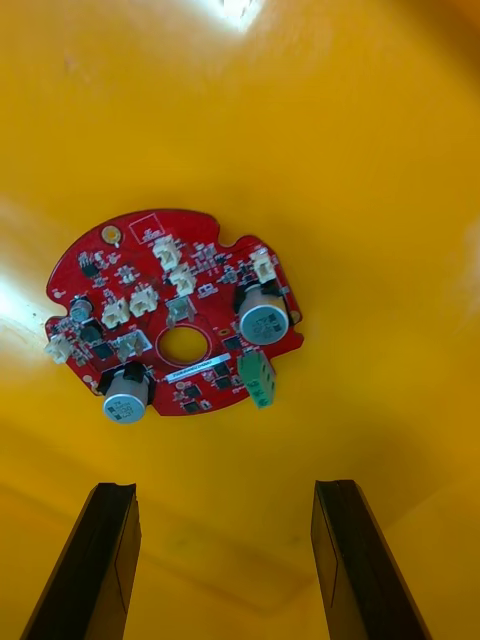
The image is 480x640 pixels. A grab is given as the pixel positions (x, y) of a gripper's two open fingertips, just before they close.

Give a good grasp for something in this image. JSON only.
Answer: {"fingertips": [[146, 419], [315, 288]]}

